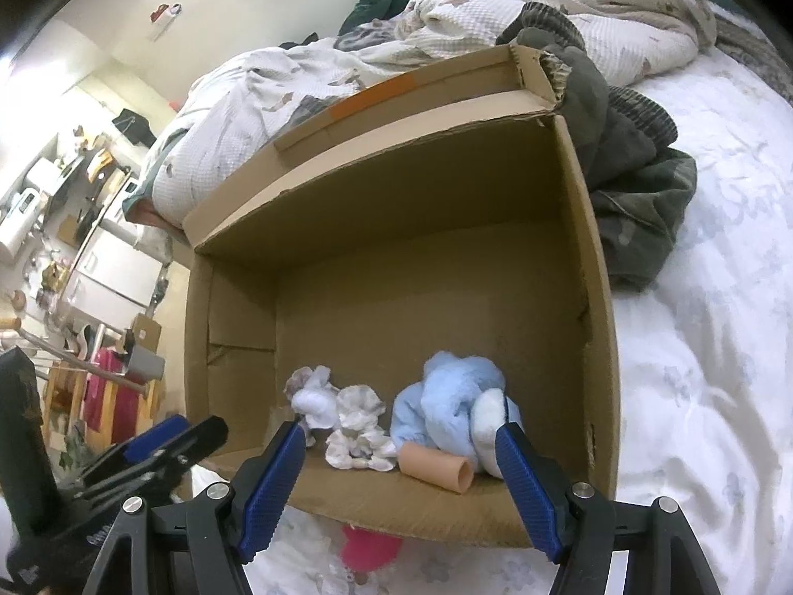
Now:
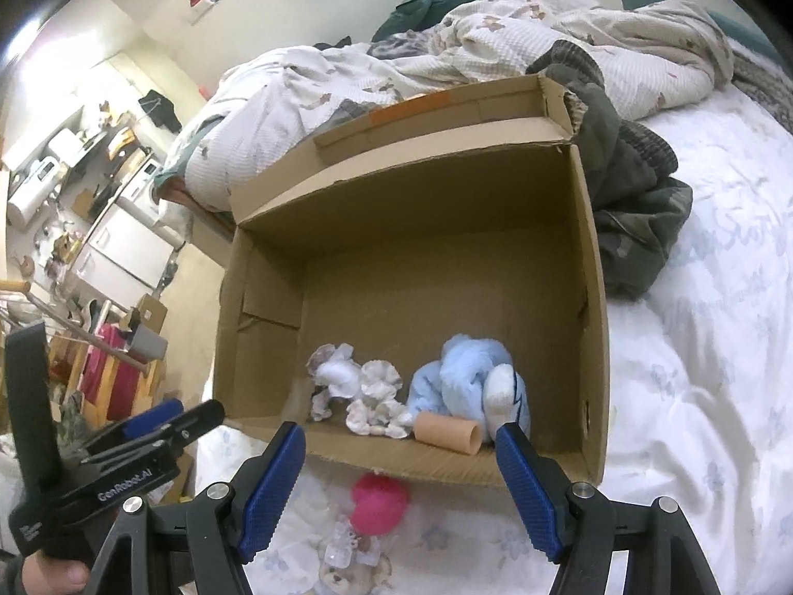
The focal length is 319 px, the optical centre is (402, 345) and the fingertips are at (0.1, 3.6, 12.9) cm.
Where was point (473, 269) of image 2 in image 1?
[456, 272]
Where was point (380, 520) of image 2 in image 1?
[373, 557]
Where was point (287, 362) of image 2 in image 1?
[265, 389]
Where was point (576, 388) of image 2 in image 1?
[580, 404]
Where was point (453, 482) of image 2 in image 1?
[437, 540]
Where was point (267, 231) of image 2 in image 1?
[229, 250]
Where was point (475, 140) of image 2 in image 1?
[445, 122]
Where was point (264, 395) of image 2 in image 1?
[242, 427]
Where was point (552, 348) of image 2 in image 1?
[551, 358]
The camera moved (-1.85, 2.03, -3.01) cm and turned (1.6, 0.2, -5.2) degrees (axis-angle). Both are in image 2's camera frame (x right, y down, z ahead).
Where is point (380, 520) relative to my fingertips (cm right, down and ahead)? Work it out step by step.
Match in image 1: (373, 557)
Lens distortion: too large to triangulate
Depth by eye ≈ 20.9 cm
Right of the camera ≈ -1.7 cm
Down from the camera ≈ 12.9 cm
Offset = (right, down, depth) - fingertips = (-1.7, 12.9, 20.9) - (0.1, 3.6, 12.9) = (-1.8, 9.3, 8.0) cm
If I closed now, would that point be between the fingertips? no
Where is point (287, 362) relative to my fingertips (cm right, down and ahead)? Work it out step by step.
Match in image 1: (265, 389)
Lens distortion: too large to triangulate
Depth by eye ≈ 32.2 cm
Right of the camera ≈ -12.3 cm
Down from the camera ≈ 1.9 cm
Offset = (right, down, depth) - fingertips = (-12.3, 1.9, 32.2) - (0.1, 3.6, 12.9) = (-12.4, -1.7, 19.3) cm
If I closed now, would that point be between the fingertips? no
